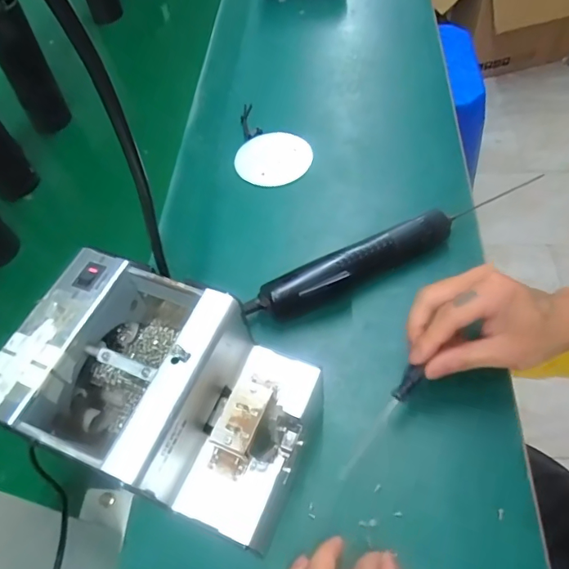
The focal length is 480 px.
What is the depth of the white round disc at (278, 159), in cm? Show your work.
Edges: (234, 159), (313, 159)
Real size across the view ≈ 10.1 cm
Size in pixels = 313 - 234 = 79 px
Distance = focal length * real size / size in pixels = 480 * 10.1 / 79 = 61.4 cm
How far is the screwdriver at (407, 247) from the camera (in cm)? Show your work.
Edges: (246, 315), (543, 175)
Real size across the view ≈ 33.2 cm
Size in pixels = sqrt((543 - 246)^2 + (315 - 175)^2) = 328 px
Distance = focal length * real size / size in pixels = 480 * 33.2 / 328 = 48.6 cm
